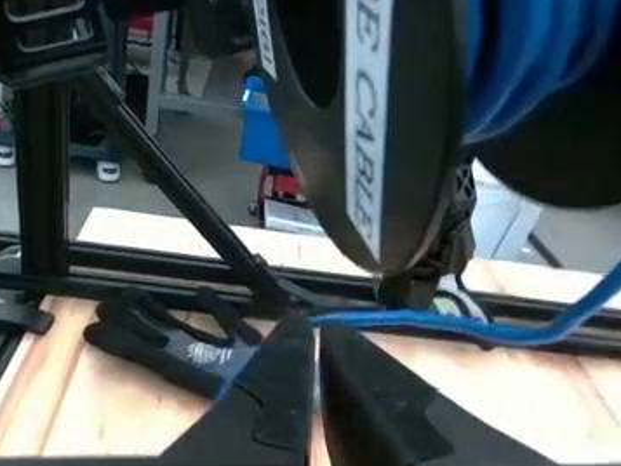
Looking at the point at 0,101 and the point at 303,240, what sits nearer the lens is the point at 303,240.
From the camera's viewpoint, the closer of the point at 20,345 and the point at 298,395 is the point at 298,395.
Between the point at 451,263 and the point at 155,65, the nearer to the camera turns out to be the point at 451,263.
